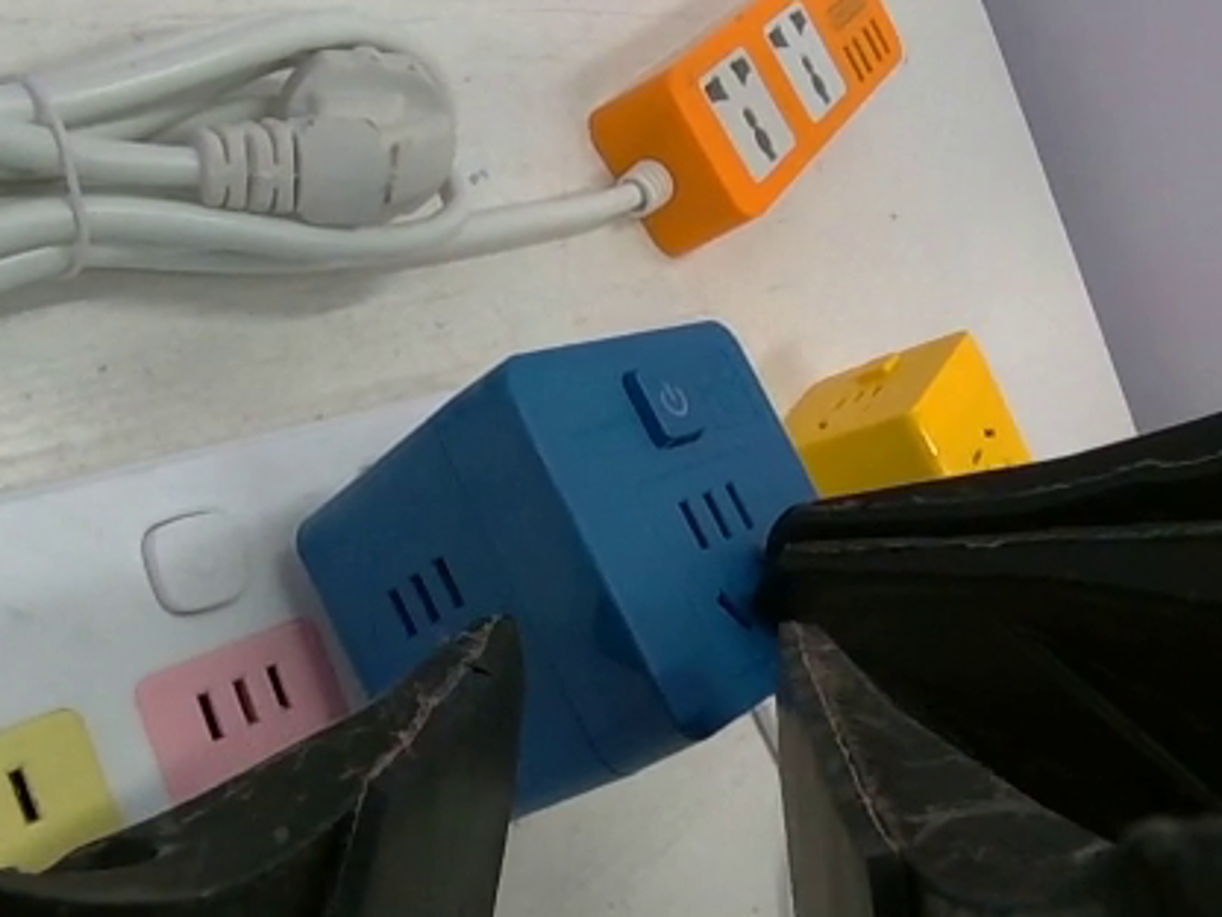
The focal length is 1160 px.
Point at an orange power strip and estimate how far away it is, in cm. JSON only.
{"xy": [753, 95], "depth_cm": 34.3}
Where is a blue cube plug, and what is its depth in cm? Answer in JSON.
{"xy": [577, 536], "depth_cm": 15.5}
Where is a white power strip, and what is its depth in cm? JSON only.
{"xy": [33, 683], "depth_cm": 16.2}
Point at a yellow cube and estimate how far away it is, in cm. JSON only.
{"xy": [900, 418], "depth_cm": 32.0}
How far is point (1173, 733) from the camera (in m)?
0.153
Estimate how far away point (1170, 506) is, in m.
0.158
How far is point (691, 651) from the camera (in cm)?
16.0
